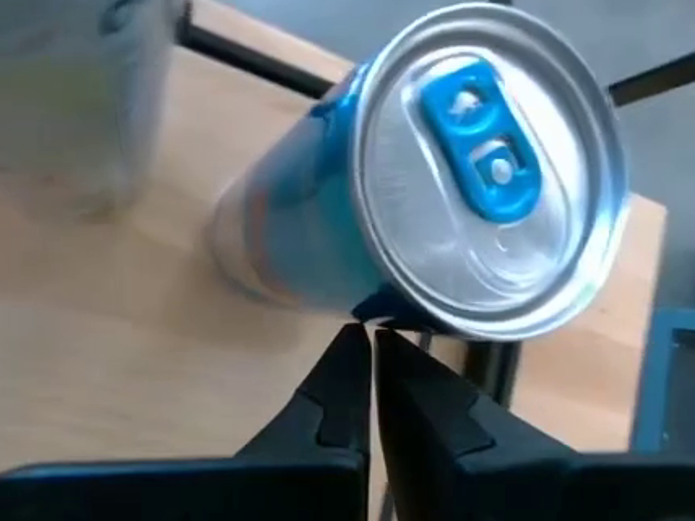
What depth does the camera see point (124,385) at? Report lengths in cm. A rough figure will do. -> Roughly 19 centimeters.
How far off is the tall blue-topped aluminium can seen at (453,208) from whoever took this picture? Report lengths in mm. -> Somewhere near 81 millimeters.
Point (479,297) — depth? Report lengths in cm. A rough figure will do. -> It's 8 centimeters away.
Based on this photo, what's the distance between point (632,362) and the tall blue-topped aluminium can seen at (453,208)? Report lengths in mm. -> I get 326 millimeters.
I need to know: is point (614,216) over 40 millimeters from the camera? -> Yes
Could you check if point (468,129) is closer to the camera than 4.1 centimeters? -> No
